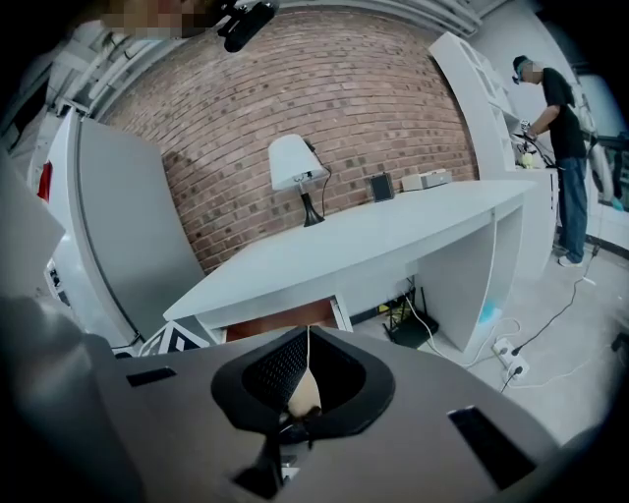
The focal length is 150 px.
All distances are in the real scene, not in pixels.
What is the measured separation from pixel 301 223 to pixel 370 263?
0.604 meters

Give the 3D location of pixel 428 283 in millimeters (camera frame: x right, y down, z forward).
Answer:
(598, 168, 650)

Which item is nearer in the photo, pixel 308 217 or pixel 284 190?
pixel 308 217

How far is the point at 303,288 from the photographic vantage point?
255 mm

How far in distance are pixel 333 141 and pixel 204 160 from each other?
67.9 cm

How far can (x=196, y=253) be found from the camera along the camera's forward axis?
733 millimetres

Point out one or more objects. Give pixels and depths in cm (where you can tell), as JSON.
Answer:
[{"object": "brick wall", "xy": [324, 99]}, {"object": "drawer", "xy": [280, 317], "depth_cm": 33.6}, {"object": "person", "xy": [560, 148]}, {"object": "lamp", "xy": [296, 168], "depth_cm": 46.6}]

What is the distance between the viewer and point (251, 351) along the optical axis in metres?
0.066

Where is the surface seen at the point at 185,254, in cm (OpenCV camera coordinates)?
(-63.3, 1.8, 59.8)

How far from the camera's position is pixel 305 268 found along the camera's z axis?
216mm

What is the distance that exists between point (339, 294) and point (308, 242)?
15.0 centimetres

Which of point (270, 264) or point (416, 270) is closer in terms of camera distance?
point (270, 264)

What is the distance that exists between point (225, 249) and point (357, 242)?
2.462 ft

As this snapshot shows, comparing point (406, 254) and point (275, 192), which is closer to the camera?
point (406, 254)

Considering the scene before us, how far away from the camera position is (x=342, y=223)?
43.4 centimetres

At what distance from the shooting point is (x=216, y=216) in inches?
27.36

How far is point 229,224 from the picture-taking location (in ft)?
2.345

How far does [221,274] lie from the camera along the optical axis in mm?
344
